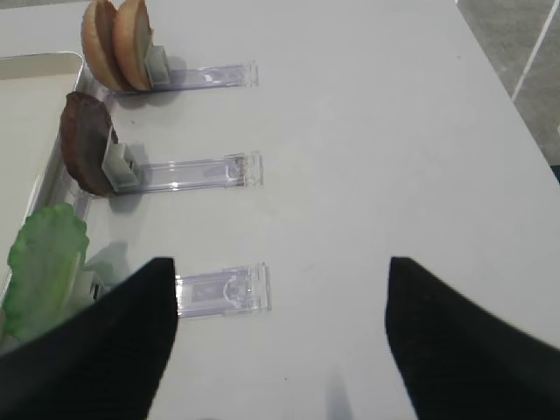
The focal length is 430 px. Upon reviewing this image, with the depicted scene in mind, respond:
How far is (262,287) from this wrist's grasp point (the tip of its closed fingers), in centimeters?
22.9

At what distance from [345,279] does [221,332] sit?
4.16 inches

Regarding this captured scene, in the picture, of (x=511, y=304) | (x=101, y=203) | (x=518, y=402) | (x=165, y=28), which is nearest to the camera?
(x=518, y=402)

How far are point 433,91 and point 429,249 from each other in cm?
20.1

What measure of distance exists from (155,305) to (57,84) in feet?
1.657

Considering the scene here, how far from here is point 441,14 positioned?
559mm

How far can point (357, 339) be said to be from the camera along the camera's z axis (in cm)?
31.8

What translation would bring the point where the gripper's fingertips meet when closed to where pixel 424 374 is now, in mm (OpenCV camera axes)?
(32, 14, -27)

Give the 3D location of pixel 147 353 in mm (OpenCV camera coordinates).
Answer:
(-31, 36, 99)

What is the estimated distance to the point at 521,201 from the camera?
383mm

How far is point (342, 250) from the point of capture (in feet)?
1.188

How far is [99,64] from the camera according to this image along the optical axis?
0.433 metres

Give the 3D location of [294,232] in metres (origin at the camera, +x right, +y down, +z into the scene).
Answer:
(0.010, 0.032, 0.375)

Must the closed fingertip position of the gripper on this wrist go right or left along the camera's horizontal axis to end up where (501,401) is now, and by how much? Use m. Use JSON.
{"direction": "right", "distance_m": 0.033}

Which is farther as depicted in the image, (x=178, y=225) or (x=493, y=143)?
(x=493, y=143)

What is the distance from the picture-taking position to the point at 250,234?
0.376m

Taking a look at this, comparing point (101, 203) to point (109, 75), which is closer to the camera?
point (101, 203)

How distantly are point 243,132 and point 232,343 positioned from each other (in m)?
0.221

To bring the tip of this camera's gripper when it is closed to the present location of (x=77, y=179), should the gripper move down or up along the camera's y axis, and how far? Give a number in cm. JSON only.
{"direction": "up", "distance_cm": 3.8}

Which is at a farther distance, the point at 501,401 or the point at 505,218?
the point at 505,218

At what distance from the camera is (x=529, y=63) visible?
5.699 ft

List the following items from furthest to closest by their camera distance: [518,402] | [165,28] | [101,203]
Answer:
[165,28]
[101,203]
[518,402]

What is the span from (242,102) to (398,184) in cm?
19.7

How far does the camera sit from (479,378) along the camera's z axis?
0.070 meters

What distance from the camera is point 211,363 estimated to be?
12.32 inches

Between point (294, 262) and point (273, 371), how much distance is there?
0.289ft

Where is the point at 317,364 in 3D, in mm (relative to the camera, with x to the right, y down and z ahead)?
(25, 121, 308)
